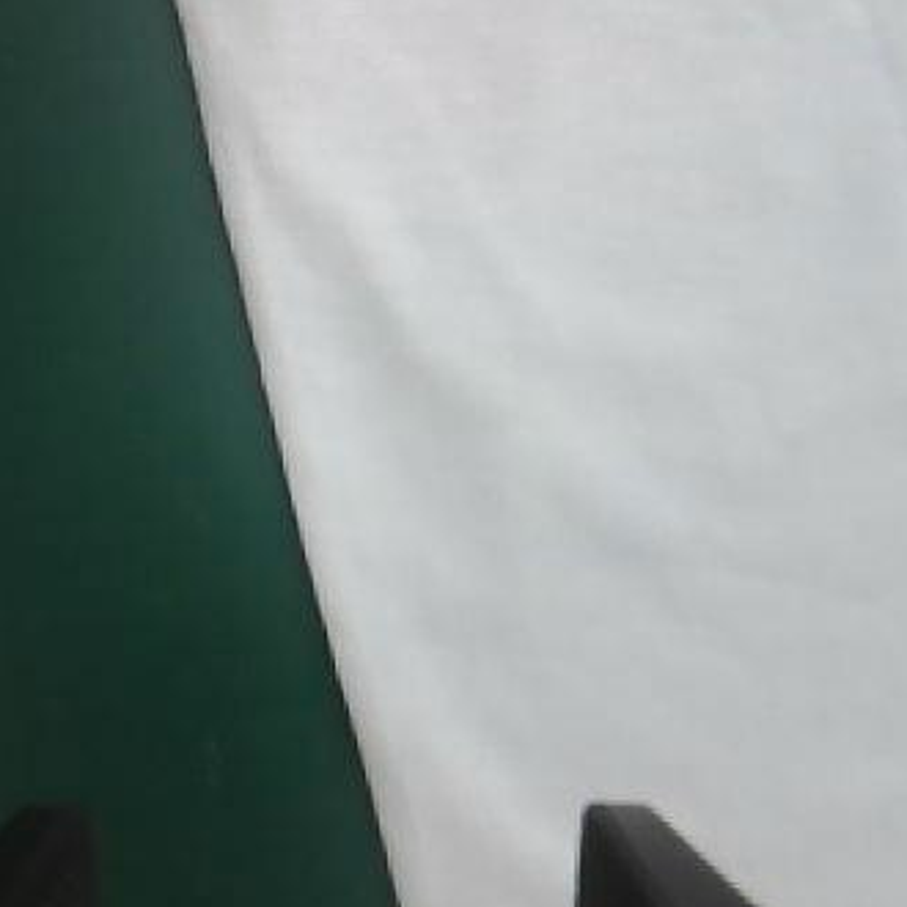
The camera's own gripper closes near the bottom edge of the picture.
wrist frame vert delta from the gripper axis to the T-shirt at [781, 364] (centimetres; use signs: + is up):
1.4
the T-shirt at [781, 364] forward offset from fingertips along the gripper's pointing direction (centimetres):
14.3
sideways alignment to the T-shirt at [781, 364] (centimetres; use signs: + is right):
8.2
